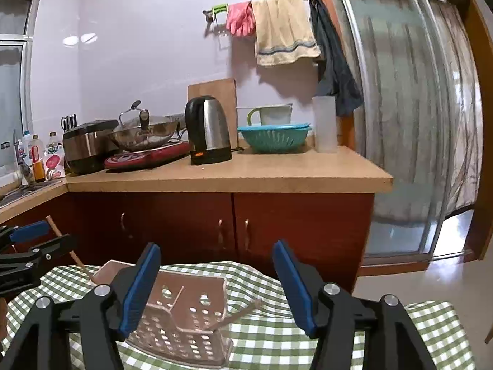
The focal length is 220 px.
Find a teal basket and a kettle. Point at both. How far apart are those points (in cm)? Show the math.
Teal basket: pixel (267, 139), depth ~ 77.6 cm
Kettle: pixel (205, 119), depth ~ 69.1 cm
Gap across the image ~ 22.5 cm
Depth gap = 77.6 - 69.1 = 8.5 cm
Total distance = sqrt(gap across the image**2 + depth gap**2) = sqrt(22.5**2 + 8.5**2) = 24.1 cm
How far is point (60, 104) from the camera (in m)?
1.206
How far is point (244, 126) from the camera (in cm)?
86.3
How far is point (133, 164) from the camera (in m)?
0.775
